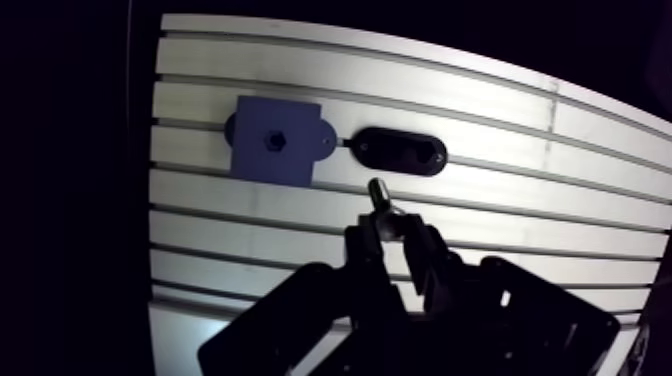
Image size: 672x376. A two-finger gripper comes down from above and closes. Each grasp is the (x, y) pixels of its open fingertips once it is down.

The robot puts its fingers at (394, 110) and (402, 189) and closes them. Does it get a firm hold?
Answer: Yes

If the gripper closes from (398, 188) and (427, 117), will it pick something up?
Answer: Yes

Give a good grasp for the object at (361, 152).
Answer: [[394, 180], [405, 121]]

